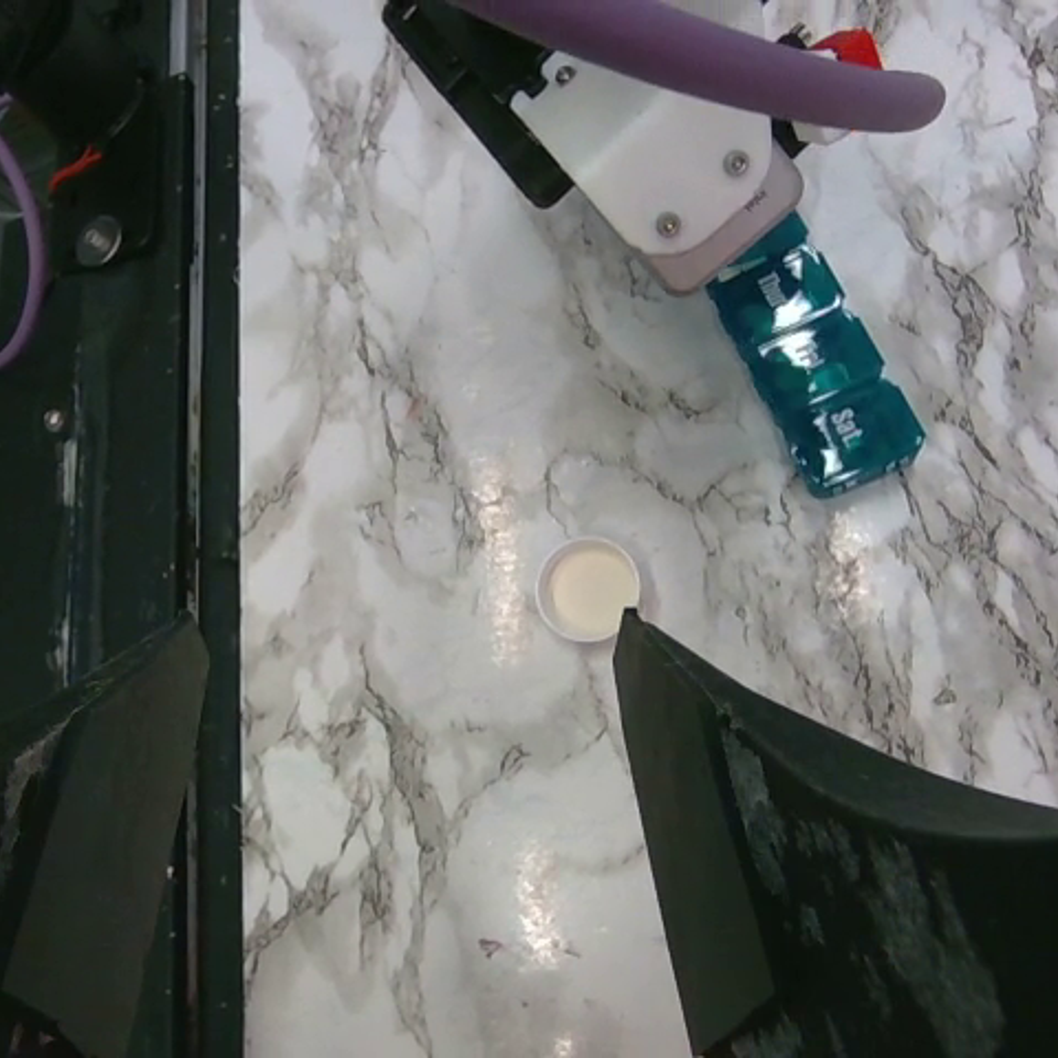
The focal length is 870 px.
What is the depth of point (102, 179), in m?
0.476
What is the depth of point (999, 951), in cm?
5.3
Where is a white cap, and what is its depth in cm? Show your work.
Location: (587, 589)
Edge pixels: (554, 633), (618, 546)
Span in the image = √((618 − 554)² + (633 − 546)²) = 108 px
True span ≈ 4.2 cm
Depth = focal length × true span ÷ span in the image = 870 × 4.2 ÷ 108 = 33.8 cm
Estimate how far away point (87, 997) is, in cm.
10.1
